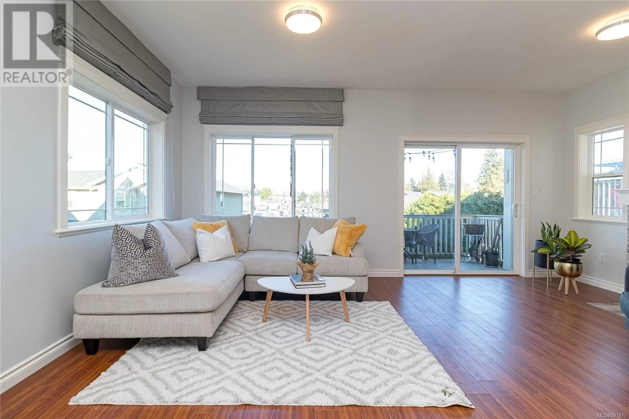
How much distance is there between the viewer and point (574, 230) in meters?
4.31

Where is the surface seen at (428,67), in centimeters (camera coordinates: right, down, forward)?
(137, -170, 360)

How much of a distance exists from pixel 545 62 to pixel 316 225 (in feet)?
10.7

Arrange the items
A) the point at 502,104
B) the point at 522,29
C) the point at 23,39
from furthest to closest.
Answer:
the point at 502,104 → the point at 522,29 → the point at 23,39

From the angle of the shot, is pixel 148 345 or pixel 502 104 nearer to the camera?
pixel 148 345

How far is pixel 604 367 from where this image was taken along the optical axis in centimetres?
192

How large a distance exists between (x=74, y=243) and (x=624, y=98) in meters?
5.88

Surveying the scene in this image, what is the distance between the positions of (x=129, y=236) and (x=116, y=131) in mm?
1376

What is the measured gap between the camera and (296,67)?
3627 mm

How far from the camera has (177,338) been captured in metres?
2.30

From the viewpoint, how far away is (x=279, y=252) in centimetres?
369

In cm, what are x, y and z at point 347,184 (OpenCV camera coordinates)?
(48, -37, 442)

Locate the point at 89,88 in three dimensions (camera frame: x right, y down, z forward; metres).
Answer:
(-1.86, -1.00, 2.48)

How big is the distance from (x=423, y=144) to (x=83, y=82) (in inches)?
161

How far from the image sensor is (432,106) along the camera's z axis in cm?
443

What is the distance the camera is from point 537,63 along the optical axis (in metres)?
3.47

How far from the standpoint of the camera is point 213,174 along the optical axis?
4.46 metres

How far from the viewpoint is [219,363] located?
1.91 meters

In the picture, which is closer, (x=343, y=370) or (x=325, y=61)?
(x=343, y=370)

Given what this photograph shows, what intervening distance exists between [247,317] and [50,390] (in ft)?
4.41

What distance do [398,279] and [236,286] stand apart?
2421mm

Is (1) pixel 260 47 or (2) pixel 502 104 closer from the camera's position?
(1) pixel 260 47

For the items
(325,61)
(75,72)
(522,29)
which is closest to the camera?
(75,72)
